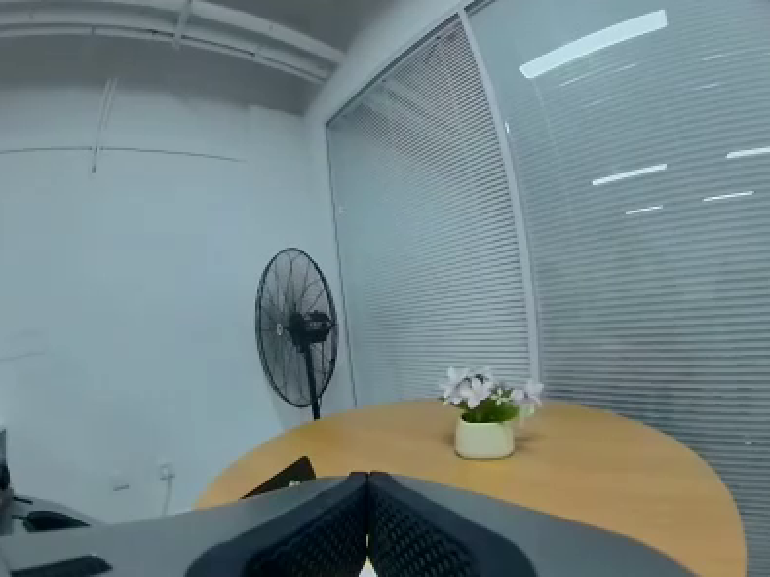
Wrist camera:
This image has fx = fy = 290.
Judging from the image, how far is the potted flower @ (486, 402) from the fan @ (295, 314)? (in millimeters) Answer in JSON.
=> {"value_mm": 1084}
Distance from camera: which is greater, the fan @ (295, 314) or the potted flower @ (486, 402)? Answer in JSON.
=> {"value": "fan"}
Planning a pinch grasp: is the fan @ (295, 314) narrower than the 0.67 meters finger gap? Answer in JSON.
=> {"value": true}
